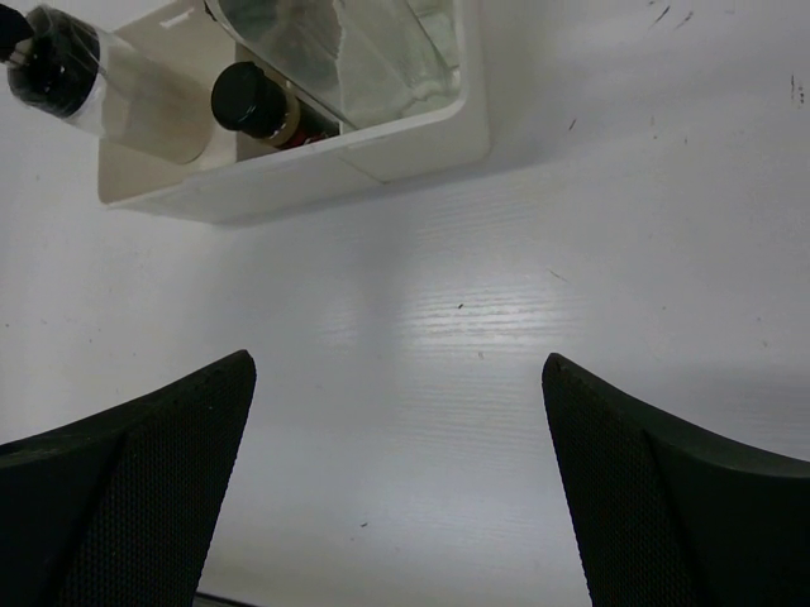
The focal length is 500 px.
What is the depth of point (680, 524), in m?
0.07
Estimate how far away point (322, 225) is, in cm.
39.4
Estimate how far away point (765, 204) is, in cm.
27.1
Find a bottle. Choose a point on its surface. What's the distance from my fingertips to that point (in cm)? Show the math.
Where the fingertips would meet: pixel (396, 363), depth ~ 14.9 cm
Bottle: pixel (71, 70), depth ~ 28.7 cm
Forward = object depth - fingertip depth = 28.7 - 14.9 = 13.8 cm
Right of the fingertips ~ -19.6 cm
Down from the fingertips ~ -15.4 cm
Distance = sqrt(forward**2 + right**2 + down**2) = sqrt(13.8**2 + (-19.6)**2 + (-15.4)**2) = 28.5 cm
